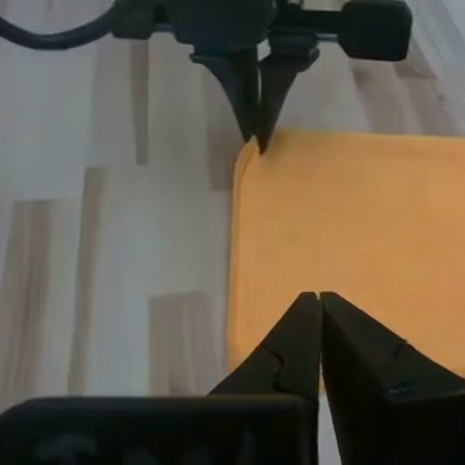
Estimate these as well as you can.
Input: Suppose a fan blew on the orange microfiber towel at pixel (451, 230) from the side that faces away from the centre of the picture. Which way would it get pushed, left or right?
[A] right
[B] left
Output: B
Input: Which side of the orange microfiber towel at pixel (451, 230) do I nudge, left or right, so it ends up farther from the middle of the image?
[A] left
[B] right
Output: A
